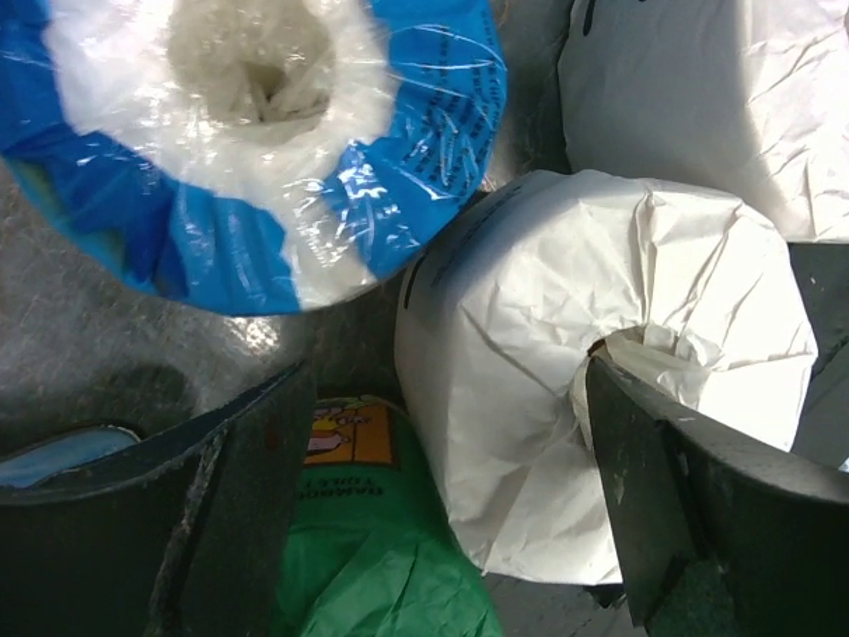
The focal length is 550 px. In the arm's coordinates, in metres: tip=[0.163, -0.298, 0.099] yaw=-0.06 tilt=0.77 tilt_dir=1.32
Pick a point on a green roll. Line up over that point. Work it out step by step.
Green roll: pixel (371, 553)
Spot straight below the gripper: (450, 371)
Gap right in the picture ~ -0.023 m
Gap up in the picture ~ -0.038 m
Picture right, in the arm's axes = (cos(yaw), sin(yaw)) = (cos(-0.06), sin(-0.06)) = (0.998, -0.060)
Picture up, in the arm's axes = (-sin(yaw), cos(yaw)) = (0.060, 0.998)
Move = gap right * picture right + gap up * picture up = -0.023 * (0.998, -0.060) + (-0.038) * (0.060, 0.998) = (-0.025, -0.037) m
Target = tip + move = (0.163, -0.298) + (-0.025, -0.037) = (0.138, -0.335) m
Distance to move = sqrt((-0.025)**2 + (-0.037)**2) = 0.045 m
Lined up before the move (within 0.02 m)? 0.045 >= 0.02, so no
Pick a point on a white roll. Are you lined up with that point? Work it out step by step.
White roll: pixel (561, 385)
Spot straight below the gripper: (450, 371)
Gap right in the picture ~ 0.021 m
Gap up in the picture ~ 0.002 m
Picture right, in the arm's axes = (cos(yaw), sin(yaw)) = (cos(-0.06), sin(-0.06)) = (0.998, -0.060)
Picture up, in the arm's axes = (-sin(yaw), cos(yaw)) = (0.060, 0.998)
Move = gap right * picture right + gap up * picture up = 0.021 * (0.998, -0.060) + 0.002 * (0.060, 0.998) = (0.021, 0.001) m
Target = tip + move = (0.163, -0.298) + (0.021, 0.001) = (0.184, -0.297) m
Distance to move = sqrt(0.021**2 + 0.001**2) = 0.021 m
Lined up (within 0.02 m)? 0.021 >= 0.02, so no
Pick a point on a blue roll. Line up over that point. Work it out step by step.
Blue roll: pixel (252, 119)
Spot straight below the gripper: (450, 371)
Gap right in the picture ~ -0.046 m
Gap up in the picture ~ 0.062 m
Picture right, in the arm's axes = (cos(yaw), sin(yaw)) = (cos(-0.06), sin(-0.06)) = (0.998, -0.060)
Picture up, in the arm's axes = (-sin(yaw), cos(yaw)) = (0.060, 0.998)
Move = gap right * picture right + gap up * picture up = -0.046 * (0.998, -0.060) + 0.062 * (0.060, 0.998) = (-0.042, 0.065) m
Target = tip + move = (0.163, -0.298) + (-0.042, 0.065) = (0.121, -0.233) m
Distance to move = sqrt((-0.042)**2 + 0.065**2) = 0.077 m
Lined up before the move (within 0.02 m)? 0.077 >= 0.02, so no
